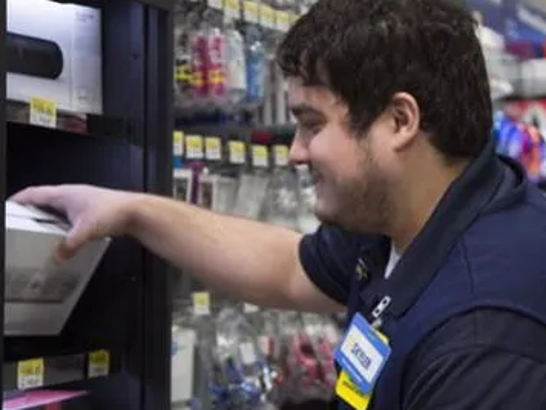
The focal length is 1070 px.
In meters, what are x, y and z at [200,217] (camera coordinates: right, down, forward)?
(-0.15, 0.03, 2.21)

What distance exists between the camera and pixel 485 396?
1.30 metres

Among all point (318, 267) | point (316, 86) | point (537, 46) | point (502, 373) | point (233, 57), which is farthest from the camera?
point (537, 46)

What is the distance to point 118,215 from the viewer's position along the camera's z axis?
2.11 metres

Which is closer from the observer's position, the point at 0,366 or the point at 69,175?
the point at 0,366

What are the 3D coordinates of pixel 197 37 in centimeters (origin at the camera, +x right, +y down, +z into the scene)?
(-21, -46, 298)

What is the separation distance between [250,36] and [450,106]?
73.2 inches

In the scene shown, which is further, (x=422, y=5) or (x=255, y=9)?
(x=255, y=9)

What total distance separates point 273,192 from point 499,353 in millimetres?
2140

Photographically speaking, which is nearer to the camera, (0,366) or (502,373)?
(502,373)

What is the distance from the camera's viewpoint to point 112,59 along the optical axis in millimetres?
2276

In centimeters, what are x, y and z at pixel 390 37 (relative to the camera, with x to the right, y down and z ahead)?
(16, -23, 149)

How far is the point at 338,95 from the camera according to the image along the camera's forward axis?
1544 millimetres

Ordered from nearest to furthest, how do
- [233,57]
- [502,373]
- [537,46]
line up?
[502,373]
[233,57]
[537,46]

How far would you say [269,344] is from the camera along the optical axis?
3286mm

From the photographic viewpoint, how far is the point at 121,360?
2238 millimetres

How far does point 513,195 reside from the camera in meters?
1.56

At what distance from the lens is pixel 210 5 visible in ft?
9.87

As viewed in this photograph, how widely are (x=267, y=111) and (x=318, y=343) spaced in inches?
30.1

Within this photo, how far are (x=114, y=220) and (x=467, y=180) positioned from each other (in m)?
0.82

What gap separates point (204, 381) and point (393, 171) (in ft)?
5.23

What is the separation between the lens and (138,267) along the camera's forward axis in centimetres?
225

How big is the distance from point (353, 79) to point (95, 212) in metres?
0.78
